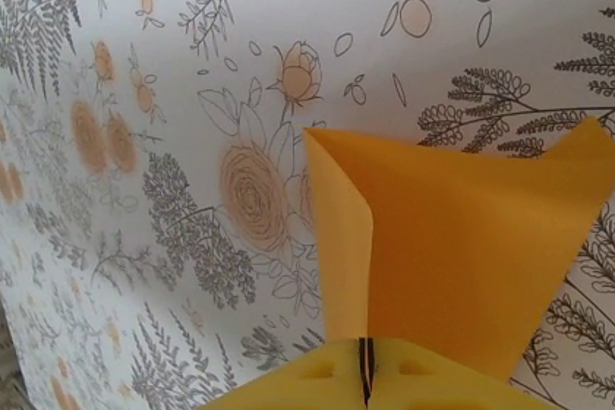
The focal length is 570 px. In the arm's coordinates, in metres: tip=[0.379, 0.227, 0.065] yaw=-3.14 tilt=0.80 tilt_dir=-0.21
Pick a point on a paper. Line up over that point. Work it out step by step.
Paper: pixel (447, 246)
Spot straight below the gripper: (521, 263)
Offset right in the picture ≈ -0.019 m
Offset up in the picture ≈ -0.001 m
Picture right, in the arm's axes = (cos(yaw), sin(yaw)) = (cos(-3.14), sin(-3.14)) = (-1.000, -0.002)
Picture up, in the arm's axes = (-sin(yaw), cos(yaw)) = (0.002, -1.000)
Move = offset right · picture right + offset up · picture up = -0.019 · (-1.000, -0.002) + (-0.001) · (0.002, -1.000) = (0.019, 0.001) m
Goal = tip + move = (0.379, 0.227) + (0.019, 0.001) = (0.398, 0.228) m
Distance to move = √(0.019² + 0.001²) = 0.019 m
Lined up to begin with (within 0.02 m)? 0.019 < 0.02, so yes
